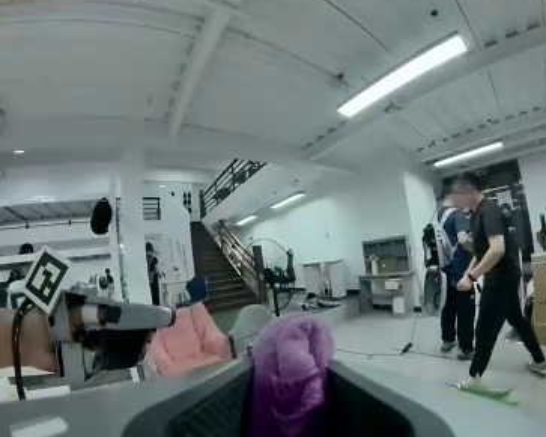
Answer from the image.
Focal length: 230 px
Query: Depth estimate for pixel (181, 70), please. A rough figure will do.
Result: 1.9 metres
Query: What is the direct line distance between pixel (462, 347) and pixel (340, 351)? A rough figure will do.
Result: 1.4 metres
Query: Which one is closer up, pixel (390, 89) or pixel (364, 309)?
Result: pixel (390, 89)
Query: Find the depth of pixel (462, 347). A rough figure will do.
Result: 1.5 metres
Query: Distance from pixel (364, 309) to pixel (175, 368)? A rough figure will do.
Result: 3.4 metres
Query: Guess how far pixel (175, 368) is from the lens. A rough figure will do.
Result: 1.5 metres
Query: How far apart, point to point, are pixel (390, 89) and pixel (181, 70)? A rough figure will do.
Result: 1.9 metres
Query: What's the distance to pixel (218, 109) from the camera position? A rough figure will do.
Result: 2.5 metres
